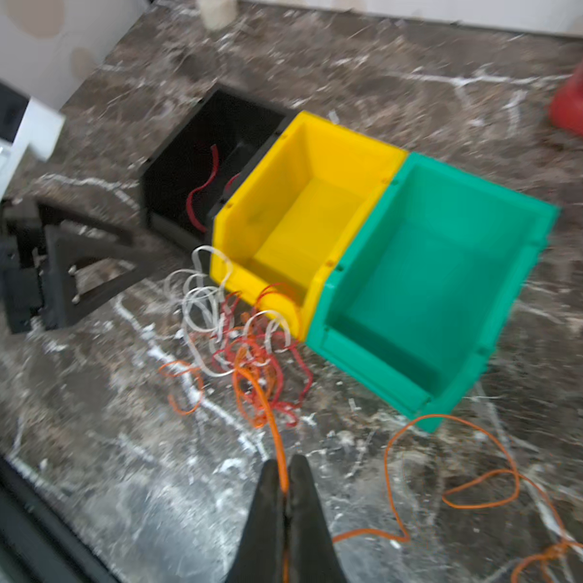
If the robot picked up the green plastic bin at column 424, row 284, it would carry it to the black plastic bin at column 233, row 122 by moving it to the left in the frame.
The side of the image the yellow plastic bin at column 291, row 219 must move toward to reach the green plastic bin at column 424, row 284 is the right.
In image terms, the vertical direction the black plastic bin at column 233, row 122 must move to reach the green plastic bin at column 424, row 284 is down.
In this shot, the vertical image direction of the black plastic bin at column 233, row 122 with respect to the yellow plastic bin at column 291, row 219 is up.
